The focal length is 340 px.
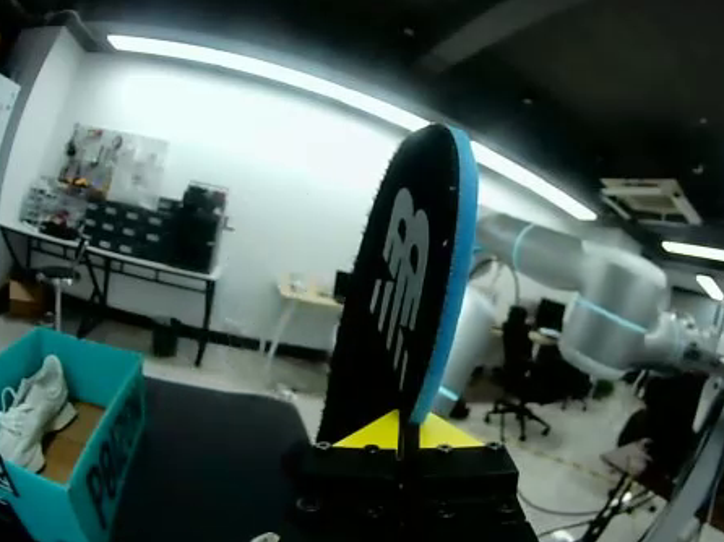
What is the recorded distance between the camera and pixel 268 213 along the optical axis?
2.930m

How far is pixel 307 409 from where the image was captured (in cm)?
233.1

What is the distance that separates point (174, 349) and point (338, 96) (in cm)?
251.5

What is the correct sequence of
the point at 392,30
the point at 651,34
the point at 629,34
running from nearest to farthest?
the point at 651,34
the point at 629,34
the point at 392,30

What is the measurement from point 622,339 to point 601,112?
3.526 meters

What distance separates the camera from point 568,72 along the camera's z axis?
2293mm

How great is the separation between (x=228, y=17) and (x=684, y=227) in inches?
234.04

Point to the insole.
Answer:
(414, 288)

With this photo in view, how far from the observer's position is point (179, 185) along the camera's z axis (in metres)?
2.632

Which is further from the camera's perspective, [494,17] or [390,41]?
[390,41]

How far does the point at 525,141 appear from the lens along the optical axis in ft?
11.227

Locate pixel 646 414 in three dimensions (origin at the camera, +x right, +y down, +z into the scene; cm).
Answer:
(188.1, 97.8, 156.1)

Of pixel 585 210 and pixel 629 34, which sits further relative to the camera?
pixel 585 210

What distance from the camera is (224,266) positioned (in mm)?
2864

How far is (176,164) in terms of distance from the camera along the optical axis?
2600mm

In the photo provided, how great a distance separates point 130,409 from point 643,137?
4.342m

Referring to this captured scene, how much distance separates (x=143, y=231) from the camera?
7.549ft

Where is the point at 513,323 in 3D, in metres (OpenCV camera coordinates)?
(1.412, 0.495, 2.960)
